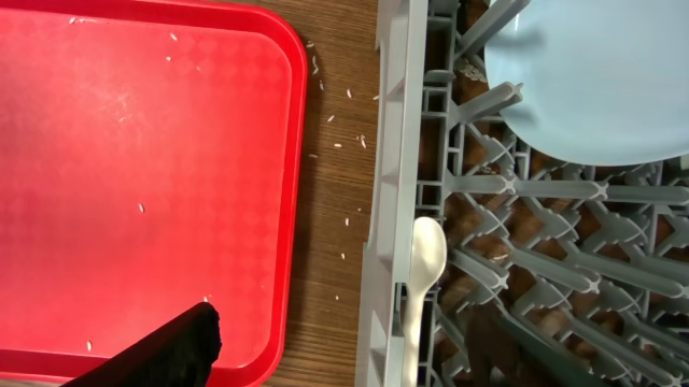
Prompt: Along the direction of approach, how far does the grey pegged dishwasher rack seen at x=654, y=278 lie ahead of the tips?
Response: 3.7 inches.

Prompt: What is the lateral distance, with direction, from the gripper tips to the plate seen at x=594, y=53?
Response: 5.6 inches to the right.

Prompt: Looking at the image, how far left or right of the fingertips is the grey pegged dishwasher rack seen at x=654, y=278?
Response: 7.3 inches to the right.

Prompt: The distance from the gripper fingertips to the red tray seen at x=154, y=86 is what?
Response: 10.2 inches.

Prompt: What advance is still needed to bring the fingertips level with the plate seen at x=594, y=53?
Response: 5.4 inches.

Prompt: Where is the plate seen at x=594, y=53 vertically relative to where my hand is pointing, in the wrist camera image?
Response: 2.4 inches up.

